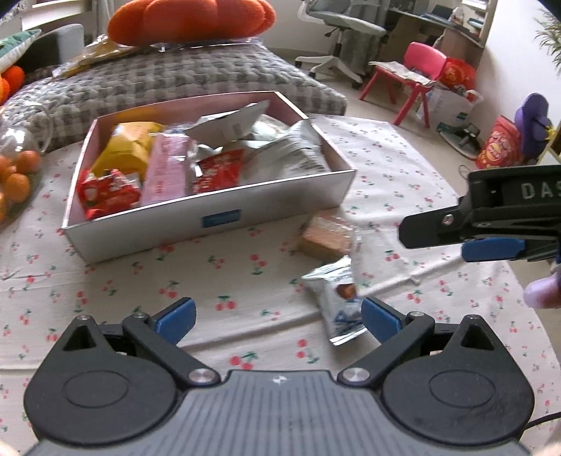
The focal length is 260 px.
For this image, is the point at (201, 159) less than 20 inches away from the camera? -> Yes
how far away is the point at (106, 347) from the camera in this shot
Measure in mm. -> 64 millimetres
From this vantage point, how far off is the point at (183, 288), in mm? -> 181 millimetres
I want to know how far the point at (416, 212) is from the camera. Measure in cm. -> 27.3 centimetres
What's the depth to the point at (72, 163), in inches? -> 9.9 inches
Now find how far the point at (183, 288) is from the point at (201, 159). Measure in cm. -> 12.0 centimetres
